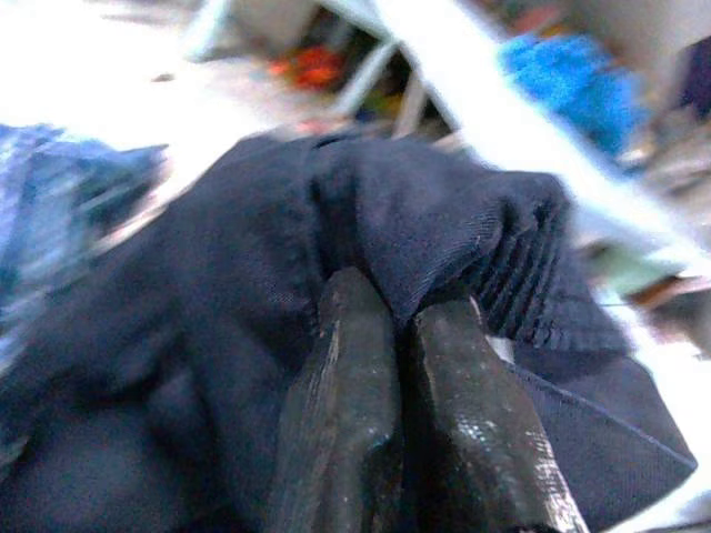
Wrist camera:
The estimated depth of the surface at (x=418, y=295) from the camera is 0.07 m.
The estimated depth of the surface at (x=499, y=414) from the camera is 0.05 m.
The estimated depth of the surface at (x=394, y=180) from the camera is 0.09 m.
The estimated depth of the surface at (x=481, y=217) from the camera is 0.07 m.
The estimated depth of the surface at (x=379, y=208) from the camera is 0.08 m.
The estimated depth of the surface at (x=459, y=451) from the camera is 0.05 m.
